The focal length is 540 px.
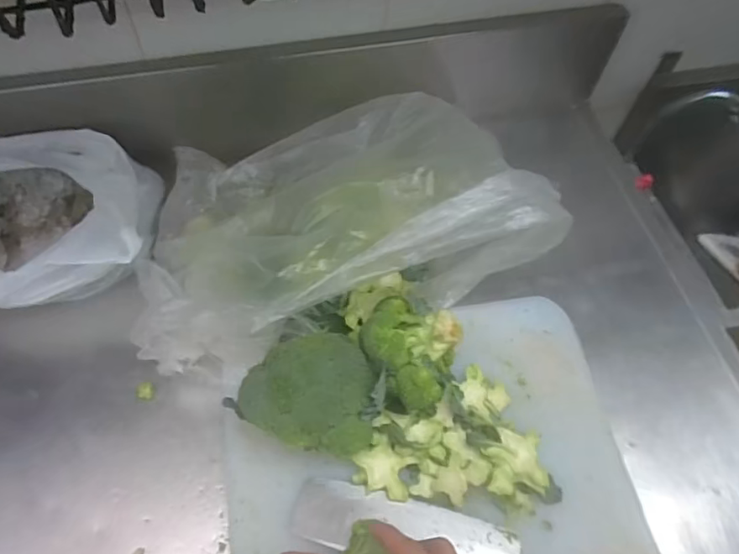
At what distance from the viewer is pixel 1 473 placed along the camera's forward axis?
54.8 centimetres

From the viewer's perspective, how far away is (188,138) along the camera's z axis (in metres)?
0.813

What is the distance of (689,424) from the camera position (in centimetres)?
61.1

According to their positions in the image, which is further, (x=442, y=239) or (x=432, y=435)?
(x=432, y=435)

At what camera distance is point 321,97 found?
0.864 meters

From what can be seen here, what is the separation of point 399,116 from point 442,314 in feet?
0.755

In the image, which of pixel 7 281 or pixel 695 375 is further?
pixel 695 375

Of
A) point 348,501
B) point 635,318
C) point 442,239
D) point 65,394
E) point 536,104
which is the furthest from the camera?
point 536,104

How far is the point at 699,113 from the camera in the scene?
111.0 centimetres

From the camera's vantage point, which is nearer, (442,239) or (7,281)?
(442,239)

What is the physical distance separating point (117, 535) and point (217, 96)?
0.604m

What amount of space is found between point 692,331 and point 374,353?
404 millimetres

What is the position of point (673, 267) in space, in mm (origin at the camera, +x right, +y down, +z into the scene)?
(390, -13, 723)

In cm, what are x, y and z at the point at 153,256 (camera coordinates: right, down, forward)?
(-28.1, -2.7, 68.4)

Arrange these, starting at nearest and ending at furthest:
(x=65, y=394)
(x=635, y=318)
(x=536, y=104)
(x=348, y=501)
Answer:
(x=348, y=501)
(x=65, y=394)
(x=635, y=318)
(x=536, y=104)

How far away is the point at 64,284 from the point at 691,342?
743 millimetres

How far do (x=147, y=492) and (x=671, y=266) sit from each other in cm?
68.8

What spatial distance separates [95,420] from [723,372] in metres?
0.706

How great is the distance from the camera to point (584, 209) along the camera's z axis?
72.8 centimetres

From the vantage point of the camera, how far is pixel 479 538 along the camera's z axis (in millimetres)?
508

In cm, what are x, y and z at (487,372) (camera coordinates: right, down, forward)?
(12.9, 10.5, 60.7)

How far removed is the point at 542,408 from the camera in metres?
0.587

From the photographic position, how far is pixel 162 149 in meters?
0.801
